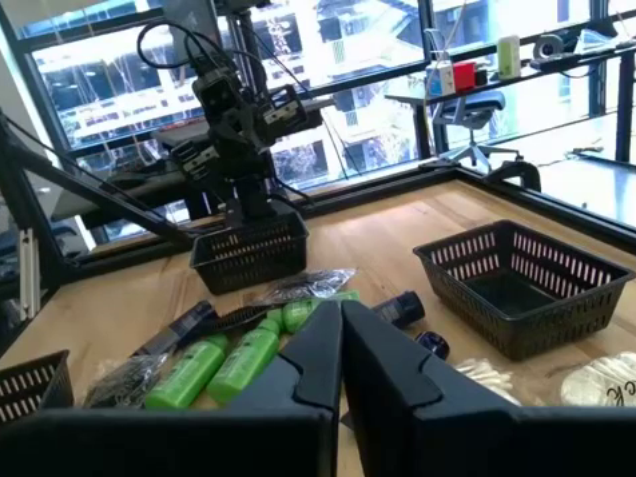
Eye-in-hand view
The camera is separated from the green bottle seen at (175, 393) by 36.2 centimeters.
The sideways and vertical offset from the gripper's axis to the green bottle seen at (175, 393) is 11.9 centimeters to the left and 19.2 centimeters down.
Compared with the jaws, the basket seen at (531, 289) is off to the right.
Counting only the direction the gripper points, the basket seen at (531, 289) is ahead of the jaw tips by 28.3 centimeters.
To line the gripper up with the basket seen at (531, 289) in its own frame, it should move 21.1 centimeters to the right and 13.7 centimeters down.
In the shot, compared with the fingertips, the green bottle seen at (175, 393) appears lower.
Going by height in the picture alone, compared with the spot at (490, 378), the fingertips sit higher.
